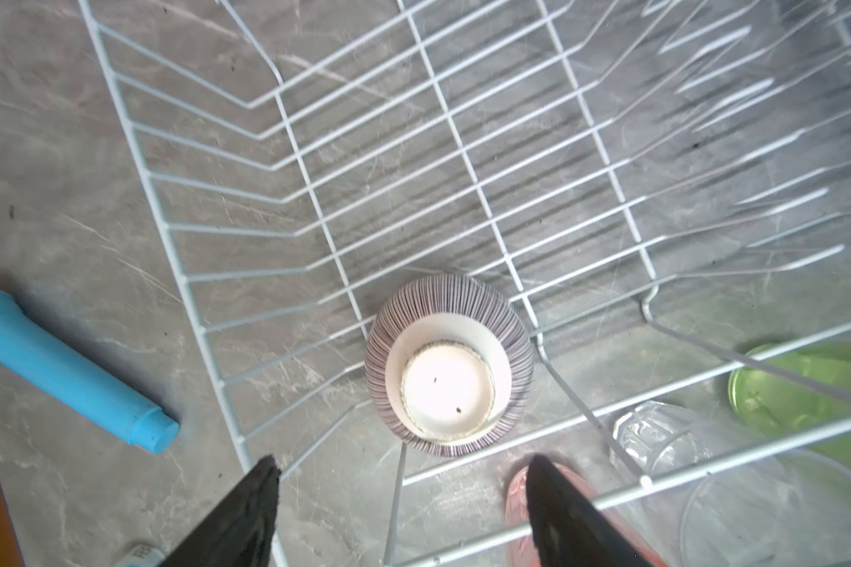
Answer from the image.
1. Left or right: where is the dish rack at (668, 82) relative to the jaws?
right
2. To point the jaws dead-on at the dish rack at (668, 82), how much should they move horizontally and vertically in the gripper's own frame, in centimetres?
right 19 cm, up 10 cm
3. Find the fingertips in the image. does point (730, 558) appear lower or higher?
lower
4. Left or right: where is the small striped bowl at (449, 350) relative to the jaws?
right
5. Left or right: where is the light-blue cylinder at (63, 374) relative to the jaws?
left
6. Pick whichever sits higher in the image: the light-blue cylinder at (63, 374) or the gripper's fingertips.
the light-blue cylinder at (63, 374)
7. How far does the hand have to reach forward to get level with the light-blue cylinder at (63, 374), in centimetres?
about 15 cm
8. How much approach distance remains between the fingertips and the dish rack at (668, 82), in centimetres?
about 20 cm
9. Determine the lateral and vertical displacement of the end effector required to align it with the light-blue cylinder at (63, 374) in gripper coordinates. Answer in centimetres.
left 28 cm, down 9 cm
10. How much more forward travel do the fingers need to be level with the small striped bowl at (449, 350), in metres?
about 0.08 m
